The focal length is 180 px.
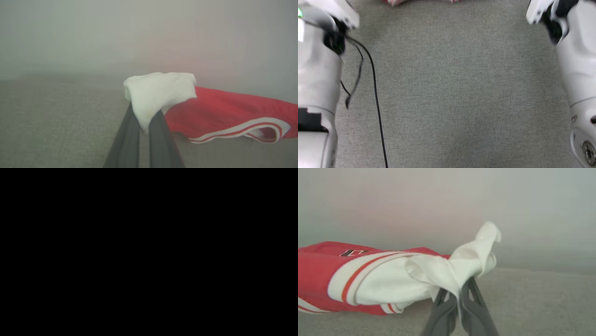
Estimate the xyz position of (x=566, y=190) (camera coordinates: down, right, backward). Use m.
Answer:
(-0.101, 0.197, -0.294)

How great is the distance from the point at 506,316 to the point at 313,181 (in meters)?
0.41

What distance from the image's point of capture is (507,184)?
303 mm

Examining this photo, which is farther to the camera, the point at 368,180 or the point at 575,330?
the point at 368,180

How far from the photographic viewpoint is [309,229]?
457mm

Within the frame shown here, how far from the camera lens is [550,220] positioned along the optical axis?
33.8cm

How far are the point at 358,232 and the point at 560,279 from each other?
16.56 inches

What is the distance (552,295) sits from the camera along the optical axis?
208 mm

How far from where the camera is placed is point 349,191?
1.184 ft

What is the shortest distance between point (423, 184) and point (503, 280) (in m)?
0.21

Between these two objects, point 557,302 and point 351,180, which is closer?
point 557,302

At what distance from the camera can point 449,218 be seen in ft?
1.22

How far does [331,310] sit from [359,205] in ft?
0.76

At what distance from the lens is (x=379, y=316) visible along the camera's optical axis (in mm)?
209

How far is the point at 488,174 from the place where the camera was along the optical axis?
0.976ft

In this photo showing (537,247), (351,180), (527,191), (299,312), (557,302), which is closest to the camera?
(557,302)

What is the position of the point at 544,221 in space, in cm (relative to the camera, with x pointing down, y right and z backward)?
(-5.9, 18.6, -34.1)

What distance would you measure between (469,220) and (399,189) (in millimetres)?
140

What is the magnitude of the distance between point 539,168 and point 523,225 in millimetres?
109

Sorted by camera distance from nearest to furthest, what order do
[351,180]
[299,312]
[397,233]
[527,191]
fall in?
[299,312], [527,191], [351,180], [397,233]

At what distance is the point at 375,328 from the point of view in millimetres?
199

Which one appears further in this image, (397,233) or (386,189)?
(397,233)

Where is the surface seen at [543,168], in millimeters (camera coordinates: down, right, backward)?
(-127, 145, -276)
